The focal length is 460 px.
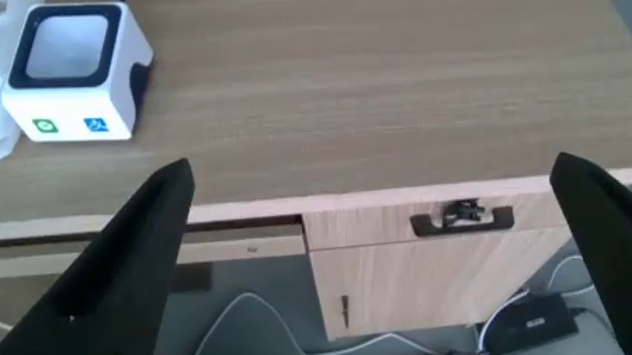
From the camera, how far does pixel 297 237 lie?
49.2 cm

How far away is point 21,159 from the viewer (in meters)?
0.434

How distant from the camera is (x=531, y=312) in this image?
104.3cm

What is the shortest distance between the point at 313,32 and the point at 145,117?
7.84 inches

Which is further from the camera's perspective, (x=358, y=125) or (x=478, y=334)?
(x=478, y=334)

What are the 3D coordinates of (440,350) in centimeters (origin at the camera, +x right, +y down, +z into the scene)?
(28.3, 39.2, 101.6)

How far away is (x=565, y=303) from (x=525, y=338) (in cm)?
13.8

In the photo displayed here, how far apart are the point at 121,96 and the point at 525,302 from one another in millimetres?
1000

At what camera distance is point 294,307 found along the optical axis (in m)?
1.049

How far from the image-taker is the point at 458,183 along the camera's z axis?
0.400 m

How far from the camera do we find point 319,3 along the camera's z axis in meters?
0.533

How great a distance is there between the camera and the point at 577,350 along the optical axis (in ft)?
3.298

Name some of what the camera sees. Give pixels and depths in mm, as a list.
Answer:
- scanner (76, 68): 410 mm

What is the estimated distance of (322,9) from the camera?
529mm

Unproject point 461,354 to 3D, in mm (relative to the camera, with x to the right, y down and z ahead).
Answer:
(330, 401, 1010)

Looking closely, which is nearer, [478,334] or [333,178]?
[333,178]

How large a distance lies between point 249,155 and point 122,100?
0.121 m
